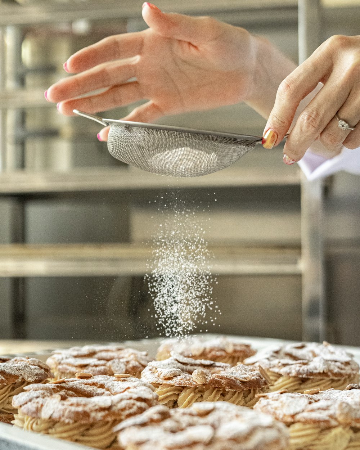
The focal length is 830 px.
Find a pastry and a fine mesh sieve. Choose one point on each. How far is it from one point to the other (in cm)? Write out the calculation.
Pastry: pixel (203, 382), depth ≈ 59.8 cm
Fine mesh sieve: pixel (174, 147), depth ≈ 66.5 cm
Difference across the image ≈ 17.8 cm
Depth difference = 66.5 - 59.8 = 6.7 cm
Total distance = sqrt(difference across the image^2 + depth difference^2) = sqrt(17.8^2 + 6.7^2) = 19.0 cm
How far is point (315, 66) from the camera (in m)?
0.59
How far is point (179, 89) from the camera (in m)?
0.78
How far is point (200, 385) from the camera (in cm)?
60.0
